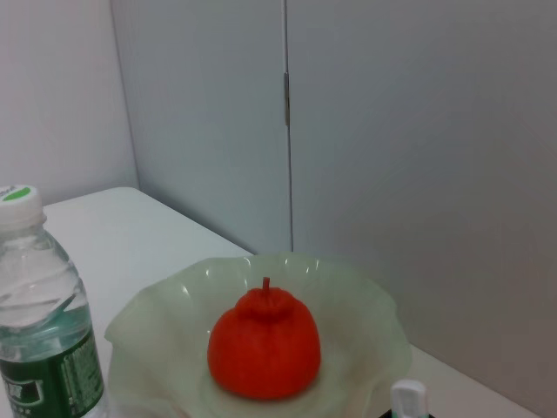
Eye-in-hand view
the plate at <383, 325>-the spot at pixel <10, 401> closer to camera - the spot at pixel <10, 401>
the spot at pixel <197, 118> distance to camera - 63.8 centimetres
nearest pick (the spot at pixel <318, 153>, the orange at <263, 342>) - the orange at <263, 342>
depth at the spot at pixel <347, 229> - 46.7 centimetres
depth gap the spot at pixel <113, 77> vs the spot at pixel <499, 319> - 42.0 centimetres
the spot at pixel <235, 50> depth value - 53.1 centimetres
